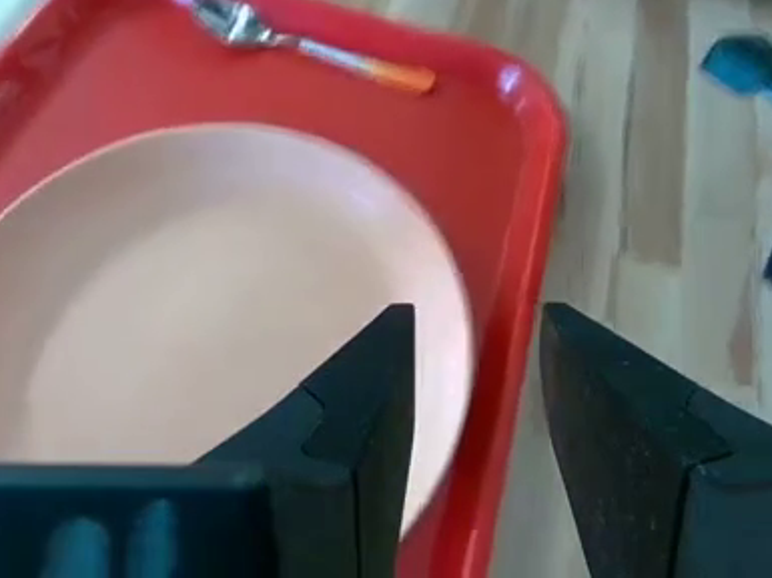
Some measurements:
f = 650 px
can u tell if the tray at (111, 69) is left or right of gripper
a) left
b) right

a)

I'm trying to aim at the spoon at (231, 19) — tell me the sideways and up/down shift.
a) 6 inches to the left / 1 inch down
b) 6 inches to the right / 1 inch down
c) 6 inches to the left / 1 inch up
d) 6 inches to the right / 1 inch up

c)

How far away along the pointing direction is the tray at (111, 69) from the gripper fingertips?
a) 14 inches
b) 7 inches
c) 2 inches
d) 4 inches

a)

